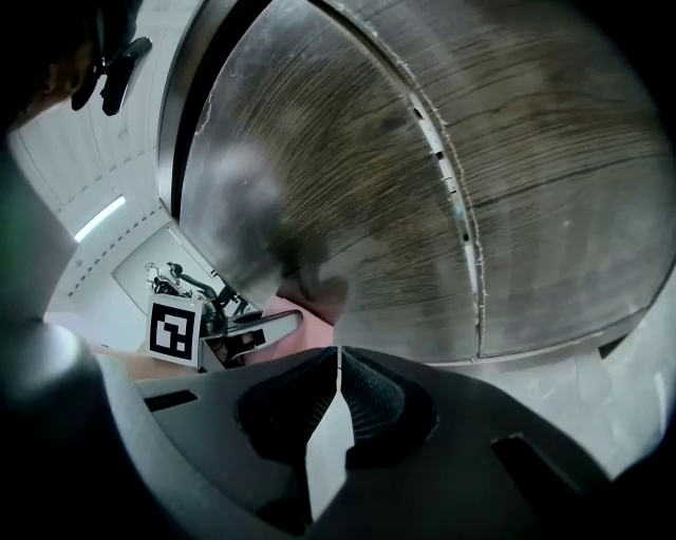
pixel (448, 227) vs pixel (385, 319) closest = pixel (448, 227)
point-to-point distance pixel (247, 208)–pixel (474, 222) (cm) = 19.2
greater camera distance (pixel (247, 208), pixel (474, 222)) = pixel (247, 208)
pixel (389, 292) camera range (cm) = 15.6
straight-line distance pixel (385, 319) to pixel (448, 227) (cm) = 13.3
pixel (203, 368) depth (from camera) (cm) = 12.7
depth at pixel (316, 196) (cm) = 11.3
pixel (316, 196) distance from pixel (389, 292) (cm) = 11.2
